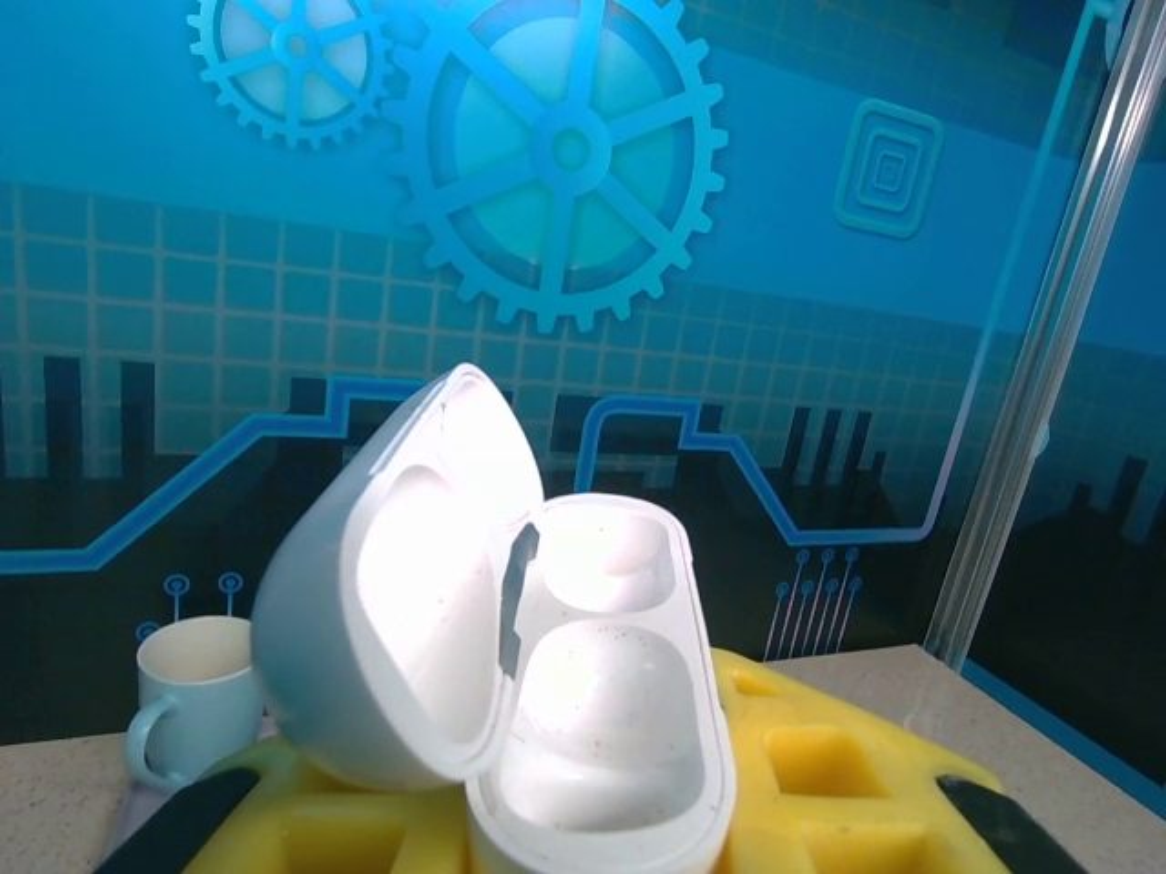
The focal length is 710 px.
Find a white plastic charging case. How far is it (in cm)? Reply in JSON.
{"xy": [460, 629], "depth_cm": 6.6}
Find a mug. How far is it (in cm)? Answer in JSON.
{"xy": [201, 700], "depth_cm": 46.6}
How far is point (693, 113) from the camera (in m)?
0.590
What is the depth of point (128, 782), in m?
0.502
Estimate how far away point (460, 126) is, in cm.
52.3
